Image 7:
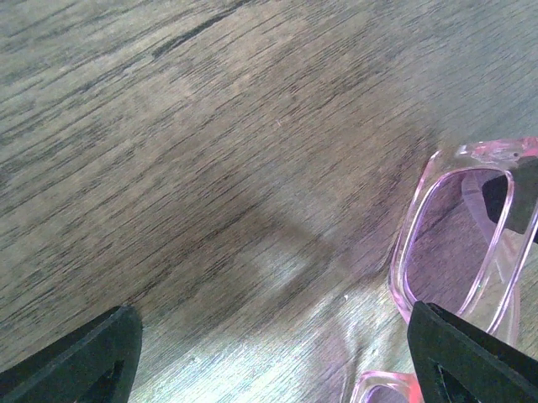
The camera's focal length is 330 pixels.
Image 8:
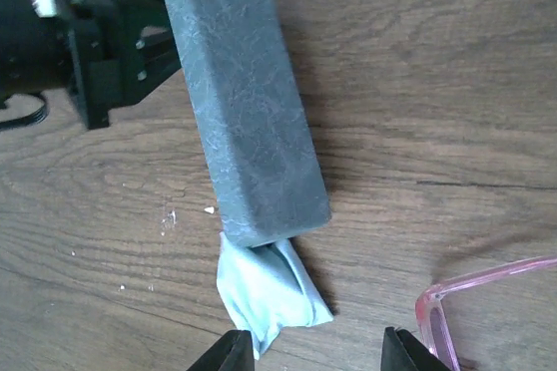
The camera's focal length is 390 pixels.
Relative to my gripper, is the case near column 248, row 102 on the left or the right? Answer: left
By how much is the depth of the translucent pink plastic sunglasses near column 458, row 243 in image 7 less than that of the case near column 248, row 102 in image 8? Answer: 59 mm
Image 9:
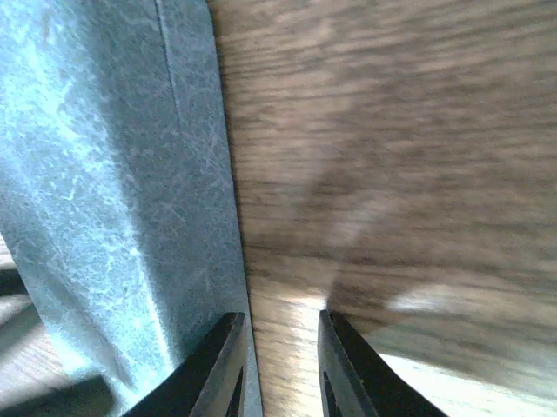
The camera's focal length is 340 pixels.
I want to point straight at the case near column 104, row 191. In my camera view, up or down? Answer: up
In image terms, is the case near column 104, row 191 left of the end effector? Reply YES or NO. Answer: YES
